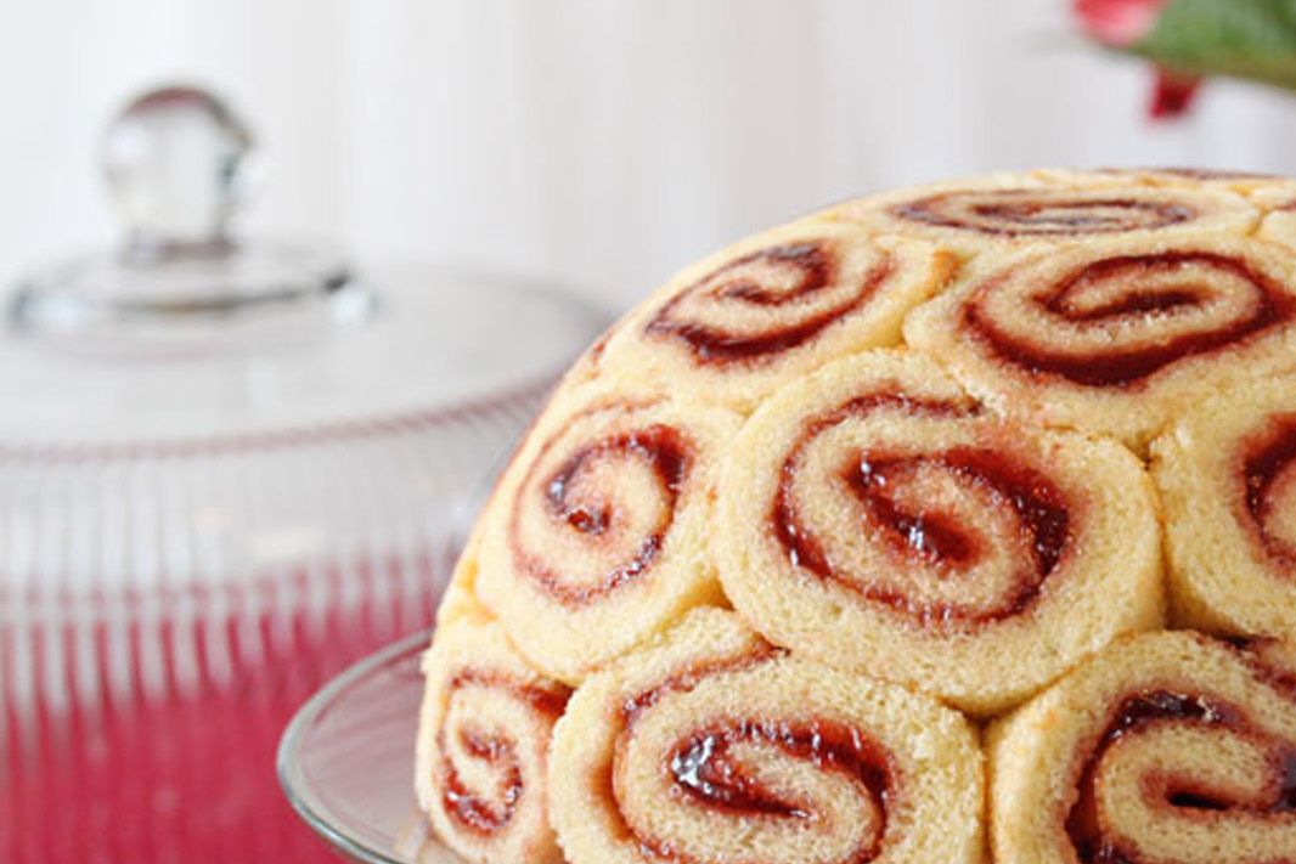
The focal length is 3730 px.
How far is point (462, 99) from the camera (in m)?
1.234
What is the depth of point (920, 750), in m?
0.651
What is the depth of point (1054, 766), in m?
0.648
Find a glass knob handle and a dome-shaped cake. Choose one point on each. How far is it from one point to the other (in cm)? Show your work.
Glass knob handle: pixel (179, 171), depth ≈ 97.8 cm
Dome-shaped cake: pixel (1096, 577), depth ≈ 65.3 cm
Offset in the image plane ≈ 25.2 cm
Depth offset = 97.8 - 65.3 = 32.5 cm
Total distance = √(offset in the image plane² + depth offset²) = √(25.2² + 32.5²) = 41.1 cm
